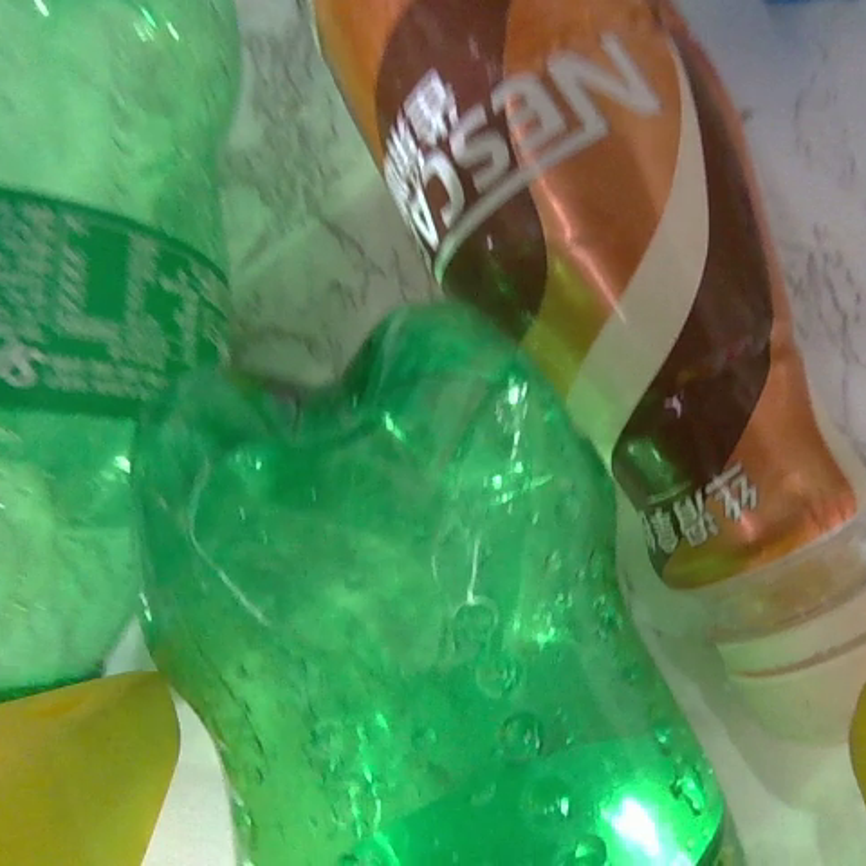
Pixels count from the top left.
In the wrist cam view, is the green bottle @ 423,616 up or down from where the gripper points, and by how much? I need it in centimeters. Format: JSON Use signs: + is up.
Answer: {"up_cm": 1.8}
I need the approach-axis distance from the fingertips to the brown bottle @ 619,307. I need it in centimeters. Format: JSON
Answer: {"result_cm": 2.3}
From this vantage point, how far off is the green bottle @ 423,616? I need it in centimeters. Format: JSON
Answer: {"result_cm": 8.3}
